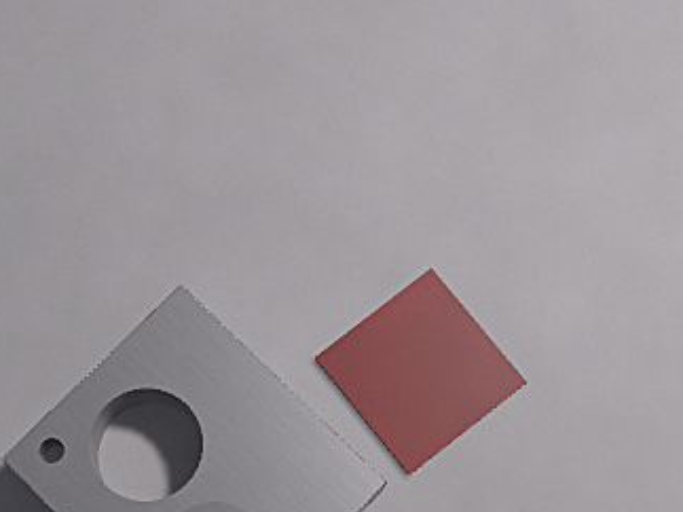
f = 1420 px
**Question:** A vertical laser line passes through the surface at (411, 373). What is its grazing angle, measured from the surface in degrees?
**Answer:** 90

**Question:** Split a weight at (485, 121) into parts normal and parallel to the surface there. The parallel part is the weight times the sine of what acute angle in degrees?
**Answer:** 0

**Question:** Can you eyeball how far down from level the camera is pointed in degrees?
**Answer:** 73

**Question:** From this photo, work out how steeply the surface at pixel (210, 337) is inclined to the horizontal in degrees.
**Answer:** 0

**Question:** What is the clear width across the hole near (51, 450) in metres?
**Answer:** 0.01

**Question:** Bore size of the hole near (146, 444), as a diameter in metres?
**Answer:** 0.04

